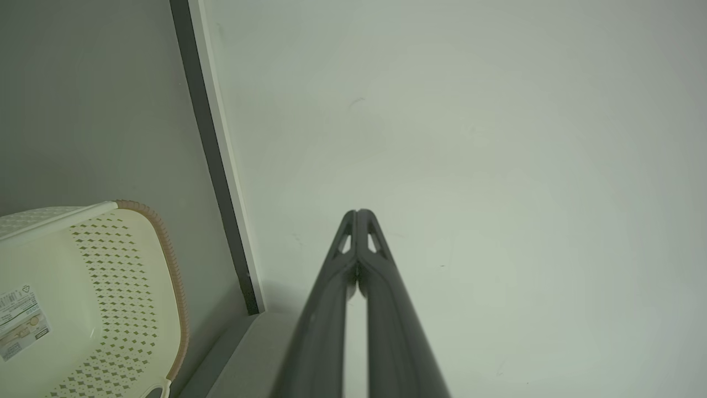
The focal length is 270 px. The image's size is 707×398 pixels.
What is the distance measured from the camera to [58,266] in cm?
35.4

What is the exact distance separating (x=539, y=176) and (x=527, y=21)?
272mm

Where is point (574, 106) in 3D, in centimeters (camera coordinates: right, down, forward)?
(38.2, -18.1, 44.8)

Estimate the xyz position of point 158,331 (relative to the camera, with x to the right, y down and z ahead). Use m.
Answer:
(-0.302, 0.186, 0.402)

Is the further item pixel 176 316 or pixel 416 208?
pixel 416 208

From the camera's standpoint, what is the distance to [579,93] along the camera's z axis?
17.28 inches

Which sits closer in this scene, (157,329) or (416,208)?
(157,329)

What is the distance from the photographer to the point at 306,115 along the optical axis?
1.719ft

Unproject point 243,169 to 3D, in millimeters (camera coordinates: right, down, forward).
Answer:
(-251, -94, 606)

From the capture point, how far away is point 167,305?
1.282 ft

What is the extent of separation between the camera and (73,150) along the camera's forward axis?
34.8 centimetres

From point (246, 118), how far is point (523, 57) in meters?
0.510

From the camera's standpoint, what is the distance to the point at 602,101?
0.437 meters

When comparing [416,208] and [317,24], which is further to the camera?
[416,208]

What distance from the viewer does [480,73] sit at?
444 mm

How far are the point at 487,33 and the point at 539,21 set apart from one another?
0.078 m

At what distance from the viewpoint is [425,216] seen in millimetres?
596

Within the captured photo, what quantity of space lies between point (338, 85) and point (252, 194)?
323 mm

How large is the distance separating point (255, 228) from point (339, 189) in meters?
0.244

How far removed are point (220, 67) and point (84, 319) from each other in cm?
47.7

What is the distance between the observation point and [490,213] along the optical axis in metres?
0.570
